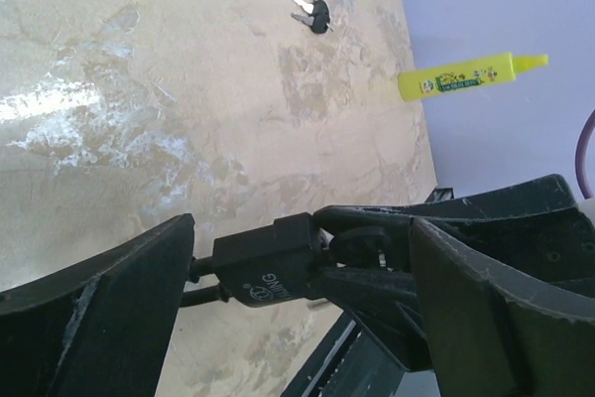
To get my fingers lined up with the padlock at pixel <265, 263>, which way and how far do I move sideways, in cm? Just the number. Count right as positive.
-1.6

